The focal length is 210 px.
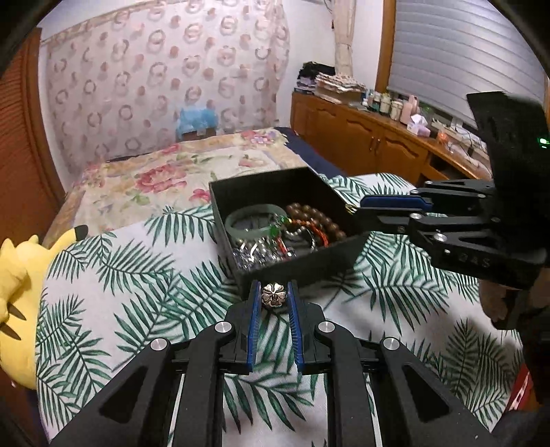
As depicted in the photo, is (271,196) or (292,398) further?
(271,196)

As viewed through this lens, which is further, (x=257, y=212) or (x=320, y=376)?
(x=257, y=212)

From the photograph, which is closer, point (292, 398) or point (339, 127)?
point (292, 398)

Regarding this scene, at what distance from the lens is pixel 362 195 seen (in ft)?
1.078

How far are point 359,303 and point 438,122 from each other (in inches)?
65.13

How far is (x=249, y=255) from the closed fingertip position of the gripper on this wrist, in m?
0.073

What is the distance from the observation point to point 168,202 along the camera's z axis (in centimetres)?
73.8

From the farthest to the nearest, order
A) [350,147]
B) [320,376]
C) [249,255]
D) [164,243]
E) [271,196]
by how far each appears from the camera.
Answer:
[350,147] → [271,196] → [164,243] → [249,255] → [320,376]

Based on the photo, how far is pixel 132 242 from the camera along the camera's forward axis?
0.733 ft

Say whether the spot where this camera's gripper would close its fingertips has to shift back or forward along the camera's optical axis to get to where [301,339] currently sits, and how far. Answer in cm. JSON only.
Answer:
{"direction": "back", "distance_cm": 5.5}

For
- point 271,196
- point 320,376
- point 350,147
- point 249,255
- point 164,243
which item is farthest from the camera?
point 350,147

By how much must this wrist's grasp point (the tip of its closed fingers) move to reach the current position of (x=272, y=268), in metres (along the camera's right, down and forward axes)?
(-0.002, -0.010, 0.022)

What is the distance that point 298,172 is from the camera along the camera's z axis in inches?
10.16

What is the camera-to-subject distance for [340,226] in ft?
0.739

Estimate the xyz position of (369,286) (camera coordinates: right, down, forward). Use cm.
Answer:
(10.1, 5.6, 20.6)

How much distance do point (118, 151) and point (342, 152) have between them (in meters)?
1.962

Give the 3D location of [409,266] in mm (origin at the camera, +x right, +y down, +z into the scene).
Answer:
(170, 40, 227)

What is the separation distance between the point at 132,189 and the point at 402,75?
2.073m

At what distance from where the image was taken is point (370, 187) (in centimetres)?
34.8

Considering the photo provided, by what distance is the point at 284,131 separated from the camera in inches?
51.78

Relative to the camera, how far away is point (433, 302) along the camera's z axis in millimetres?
190

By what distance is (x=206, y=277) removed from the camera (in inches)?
7.97

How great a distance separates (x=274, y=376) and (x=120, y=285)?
0.596ft

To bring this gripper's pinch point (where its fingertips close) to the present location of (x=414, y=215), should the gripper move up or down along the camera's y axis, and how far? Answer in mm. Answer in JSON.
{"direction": "up", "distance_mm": 47}

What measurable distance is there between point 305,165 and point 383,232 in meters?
0.949

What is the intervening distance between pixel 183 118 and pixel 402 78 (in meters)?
1.939

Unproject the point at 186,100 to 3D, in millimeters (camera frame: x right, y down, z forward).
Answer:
(-778, -1184, 1477)
